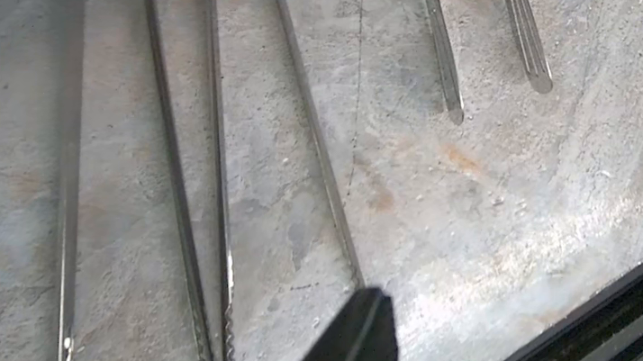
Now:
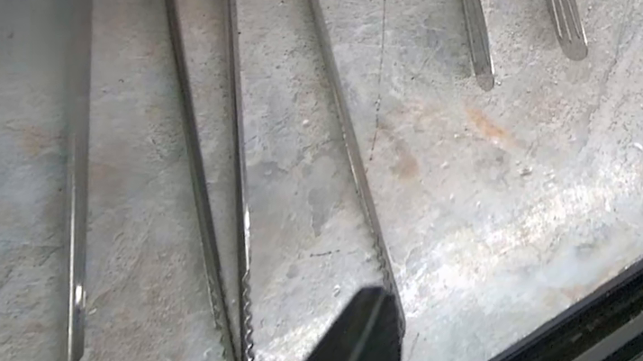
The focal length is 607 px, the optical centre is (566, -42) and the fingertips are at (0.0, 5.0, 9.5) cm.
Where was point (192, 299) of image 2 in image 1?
[176, 334]
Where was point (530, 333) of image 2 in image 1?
[505, 359]
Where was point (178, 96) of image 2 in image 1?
[164, 139]
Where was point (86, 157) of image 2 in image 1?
[76, 200]
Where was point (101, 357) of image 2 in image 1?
out of view
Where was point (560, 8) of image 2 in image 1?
[527, 45]
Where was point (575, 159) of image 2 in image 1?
[546, 188]
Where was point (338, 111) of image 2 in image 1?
[316, 149]
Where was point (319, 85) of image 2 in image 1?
[298, 125]
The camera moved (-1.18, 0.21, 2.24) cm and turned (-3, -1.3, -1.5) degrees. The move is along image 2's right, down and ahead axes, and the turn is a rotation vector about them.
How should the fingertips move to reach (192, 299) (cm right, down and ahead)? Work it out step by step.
Same point in image 1: (176, 334)
Lens distortion: small, but non-square pixels can throw off triangulation
Estimated depth ≈ 24.1 cm
Right of the camera ≈ -14.9 cm
Down from the camera ≈ 12.7 cm
From the fingertips = (right, down, depth) - fingertips = (-14.9, 12.7, 24.1) - (0.0, 5.0, 9.5) = (-14.9, 7.7, 14.6) cm
Would the fingertips close on that exact spot? no
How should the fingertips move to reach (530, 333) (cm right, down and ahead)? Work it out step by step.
Same point in image 1: (505, 359)
Lens distortion: small, but non-square pixels can throw off triangulation
Estimated depth ≈ 30.1 cm
Right of the camera ≈ -1.7 cm
Down from the camera ≈ 17.4 cm
From the fingertips = (right, down, depth) - fingertips = (-1.7, 17.4, 30.1) - (0.0, 5.0, 9.5) = (-1.7, 12.4, 20.6) cm
Would the fingertips close on that exact spot? no
